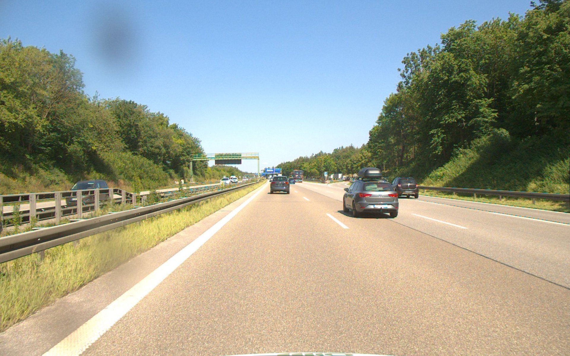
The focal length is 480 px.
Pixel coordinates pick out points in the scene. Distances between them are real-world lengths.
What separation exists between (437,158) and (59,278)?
63.6 metres

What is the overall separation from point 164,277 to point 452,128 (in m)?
61.3

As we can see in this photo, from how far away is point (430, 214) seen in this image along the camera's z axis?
63.2 ft

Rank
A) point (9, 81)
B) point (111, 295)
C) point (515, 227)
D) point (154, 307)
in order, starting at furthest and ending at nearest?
point (9, 81)
point (515, 227)
point (111, 295)
point (154, 307)

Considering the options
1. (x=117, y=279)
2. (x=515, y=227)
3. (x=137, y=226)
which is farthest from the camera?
(x=515, y=227)

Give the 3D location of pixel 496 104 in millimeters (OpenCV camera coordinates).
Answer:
(27001, -8812, 62658)

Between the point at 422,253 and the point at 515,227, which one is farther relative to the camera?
the point at 515,227

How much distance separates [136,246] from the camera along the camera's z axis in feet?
30.6

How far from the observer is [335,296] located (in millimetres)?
6102

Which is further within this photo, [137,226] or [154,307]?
[137,226]

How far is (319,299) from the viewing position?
5958mm

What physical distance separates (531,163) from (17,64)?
49.5 metres

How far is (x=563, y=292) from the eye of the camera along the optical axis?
20.8ft

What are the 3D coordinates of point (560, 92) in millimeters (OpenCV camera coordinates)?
(18882, -5494, 33382)

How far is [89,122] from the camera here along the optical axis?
65738 mm

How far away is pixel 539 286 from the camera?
673 centimetres

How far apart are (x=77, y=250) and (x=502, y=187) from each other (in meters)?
34.2

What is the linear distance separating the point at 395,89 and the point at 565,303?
69112 millimetres

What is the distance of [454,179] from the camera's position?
48403 mm

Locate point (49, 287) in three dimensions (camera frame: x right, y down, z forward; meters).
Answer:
(-2.95, 1.31, 5.89)

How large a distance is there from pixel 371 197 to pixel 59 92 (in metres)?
59.9

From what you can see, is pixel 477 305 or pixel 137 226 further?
pixel 137 226

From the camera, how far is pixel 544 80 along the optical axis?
1340 inches
